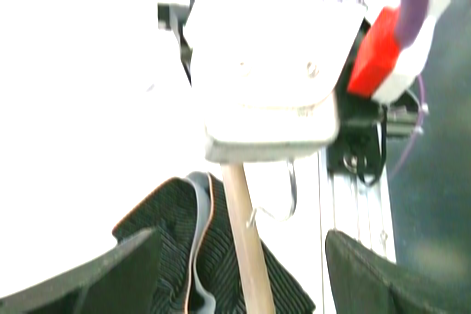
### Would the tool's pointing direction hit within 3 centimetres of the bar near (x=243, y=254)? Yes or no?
No

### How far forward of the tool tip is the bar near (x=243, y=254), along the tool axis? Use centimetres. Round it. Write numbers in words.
Two centimetres

